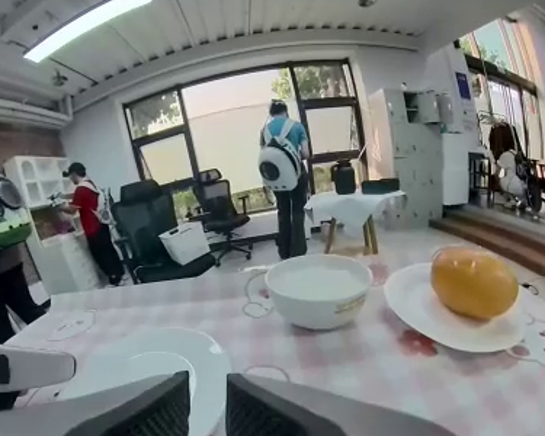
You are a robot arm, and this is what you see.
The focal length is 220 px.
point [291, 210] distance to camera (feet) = 7
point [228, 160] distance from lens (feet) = 11
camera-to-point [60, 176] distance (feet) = 7
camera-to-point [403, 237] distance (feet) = 9
